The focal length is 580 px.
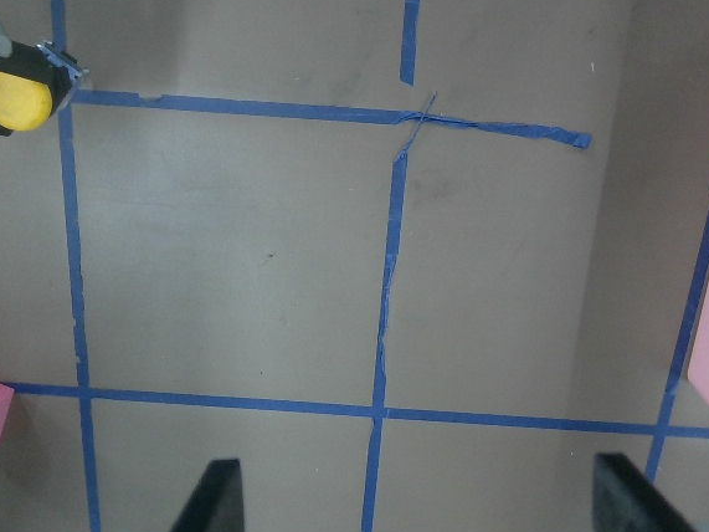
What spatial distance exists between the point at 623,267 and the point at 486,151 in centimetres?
14.0

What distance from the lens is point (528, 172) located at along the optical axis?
41.6 centimetres

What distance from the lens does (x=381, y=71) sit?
1.312 feet

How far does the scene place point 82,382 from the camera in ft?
1.570

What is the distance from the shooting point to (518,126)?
407mm

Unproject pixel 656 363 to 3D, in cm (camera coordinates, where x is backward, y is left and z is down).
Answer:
(-45.5, -24.1, 7.8)

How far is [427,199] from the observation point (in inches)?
16.71

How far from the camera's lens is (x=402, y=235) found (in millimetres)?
433

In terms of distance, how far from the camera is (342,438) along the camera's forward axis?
48.4 centimetres

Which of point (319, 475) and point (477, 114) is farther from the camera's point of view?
point (319, 475)

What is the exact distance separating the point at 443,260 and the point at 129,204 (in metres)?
0.239

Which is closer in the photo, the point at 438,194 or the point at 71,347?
the point at 438,194

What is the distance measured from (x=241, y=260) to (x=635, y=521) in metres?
0.359

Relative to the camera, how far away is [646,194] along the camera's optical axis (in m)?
0.417

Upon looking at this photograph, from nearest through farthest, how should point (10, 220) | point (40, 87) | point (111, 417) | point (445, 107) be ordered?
point (40, 87) → point (445, 107) → point (10, 220) → point (111, 417)

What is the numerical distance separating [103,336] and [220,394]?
0.103 m

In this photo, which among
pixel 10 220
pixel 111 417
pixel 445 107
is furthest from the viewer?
pixel 111 417

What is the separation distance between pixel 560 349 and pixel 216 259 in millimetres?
279

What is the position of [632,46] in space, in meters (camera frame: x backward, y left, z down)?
(-0.389, -0.191, -0.151)

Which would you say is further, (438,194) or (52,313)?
(52,313)

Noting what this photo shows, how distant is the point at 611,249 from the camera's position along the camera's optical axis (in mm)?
430

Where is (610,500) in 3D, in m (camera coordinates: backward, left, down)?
(-0.133, -0.060, 0.055)

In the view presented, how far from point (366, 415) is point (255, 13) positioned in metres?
0.317
